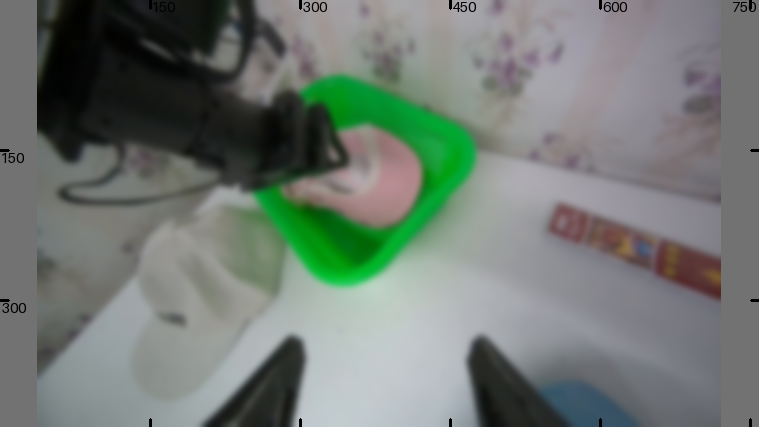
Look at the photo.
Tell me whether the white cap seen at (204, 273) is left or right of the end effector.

Left

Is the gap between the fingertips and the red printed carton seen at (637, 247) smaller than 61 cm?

Yes

